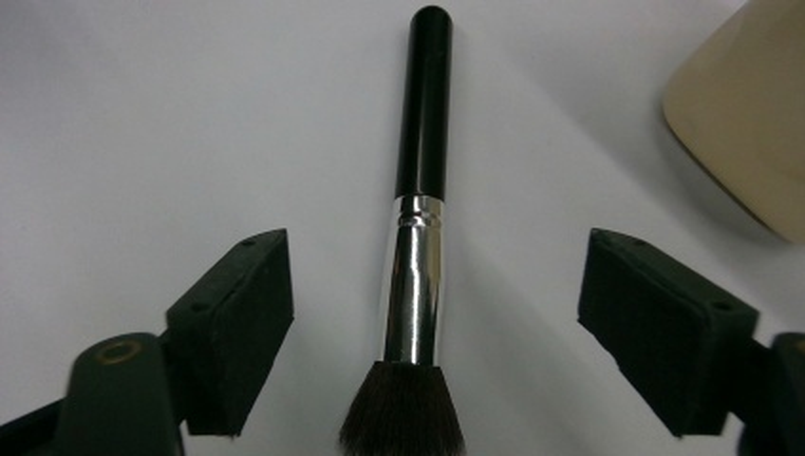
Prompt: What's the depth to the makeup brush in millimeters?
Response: 106

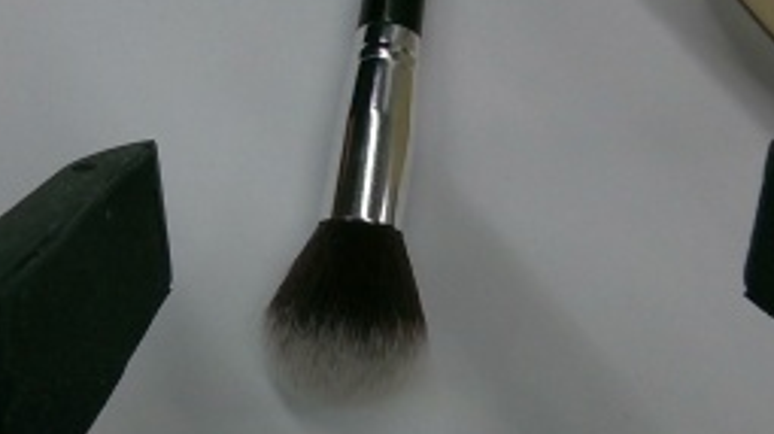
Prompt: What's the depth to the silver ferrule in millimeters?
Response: 148

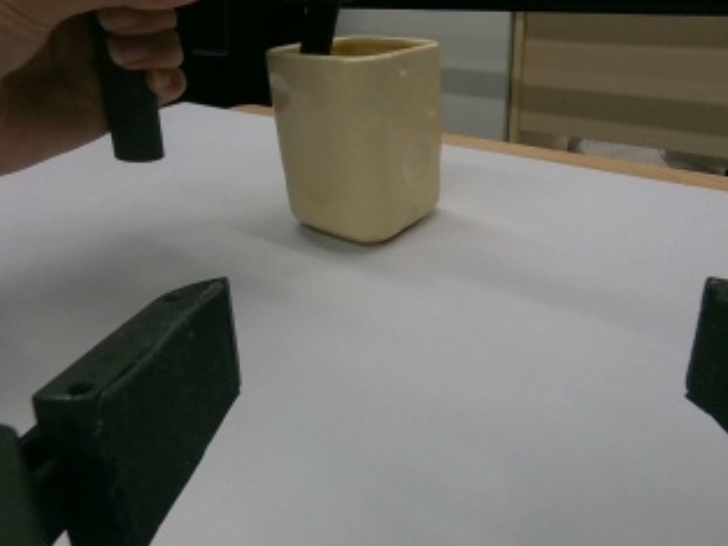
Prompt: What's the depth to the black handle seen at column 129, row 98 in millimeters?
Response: 247

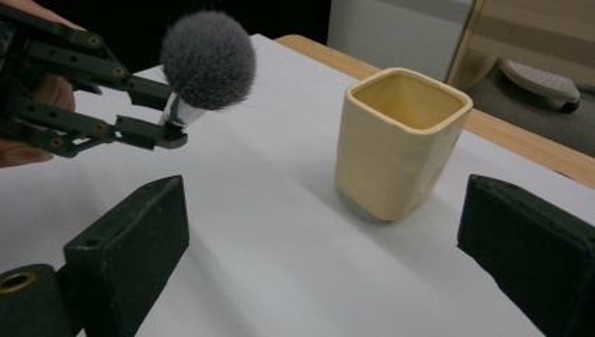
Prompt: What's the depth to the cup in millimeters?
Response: 292

